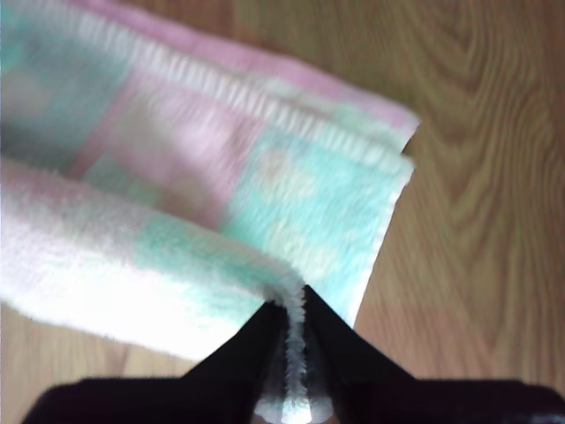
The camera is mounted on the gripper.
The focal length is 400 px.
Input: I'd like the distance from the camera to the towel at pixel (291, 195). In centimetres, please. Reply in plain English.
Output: The towel at pixel (291, 195) is at a depth of 19.8 centimeters.
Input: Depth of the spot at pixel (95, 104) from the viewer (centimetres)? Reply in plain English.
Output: From where the picture was taken, the spot at pixel (95, 104) is about 20.2 centimeters away.
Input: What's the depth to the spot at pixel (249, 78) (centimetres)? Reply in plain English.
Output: The depth of the spot at pixel (249, 78) is 20.7 centimeters.
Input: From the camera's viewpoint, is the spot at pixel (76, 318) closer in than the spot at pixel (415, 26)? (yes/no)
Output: Yes
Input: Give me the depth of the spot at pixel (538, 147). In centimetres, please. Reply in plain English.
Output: The camera is separated from the spot at pixel (538, 147) by 21.2 centimeters.
